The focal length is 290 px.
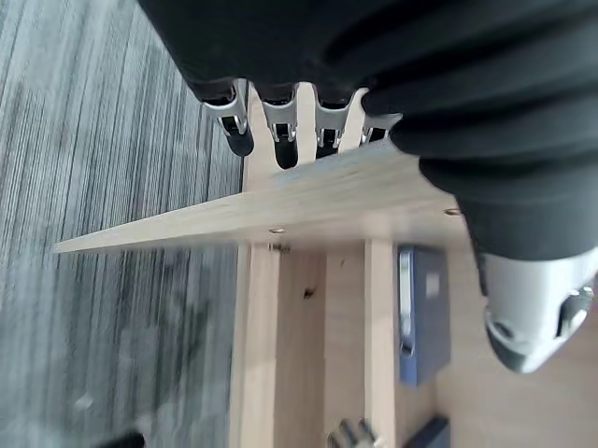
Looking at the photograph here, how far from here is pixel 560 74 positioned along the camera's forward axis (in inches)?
1.76

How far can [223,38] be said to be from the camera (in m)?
0.068

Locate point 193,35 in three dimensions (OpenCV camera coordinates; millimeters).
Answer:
(-26, -49, 70)

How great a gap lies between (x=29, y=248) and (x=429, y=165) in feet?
2.229

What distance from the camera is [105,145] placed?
607 millimetres

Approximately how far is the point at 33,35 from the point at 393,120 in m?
0.738

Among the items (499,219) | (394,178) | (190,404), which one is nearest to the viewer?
(499,219)

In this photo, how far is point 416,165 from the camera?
3.21 inches

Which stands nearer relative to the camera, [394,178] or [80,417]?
[394,178]

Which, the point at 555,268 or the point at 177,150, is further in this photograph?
the point at 177,150

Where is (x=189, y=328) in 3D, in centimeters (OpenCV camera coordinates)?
(-28.8, 21.6, 72.6)

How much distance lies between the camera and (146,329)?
651mm

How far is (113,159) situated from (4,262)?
0.266 metres

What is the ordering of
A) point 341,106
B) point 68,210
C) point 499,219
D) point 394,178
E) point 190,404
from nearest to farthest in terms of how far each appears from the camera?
point 499,219
point 394,178
point 341,106
point 68,210
point 190,404

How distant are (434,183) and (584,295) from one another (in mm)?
41

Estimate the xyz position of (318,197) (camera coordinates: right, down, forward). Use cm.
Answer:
(0.5, -1.8, 11.8)

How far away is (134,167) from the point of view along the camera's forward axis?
2.123ft

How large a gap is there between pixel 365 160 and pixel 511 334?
64 mm

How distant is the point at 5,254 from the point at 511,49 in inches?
27.44

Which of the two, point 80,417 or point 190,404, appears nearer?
point 80,417

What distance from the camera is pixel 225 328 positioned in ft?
2.633

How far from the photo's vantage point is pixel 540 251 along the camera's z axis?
60 mm

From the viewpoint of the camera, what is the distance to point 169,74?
718 mm
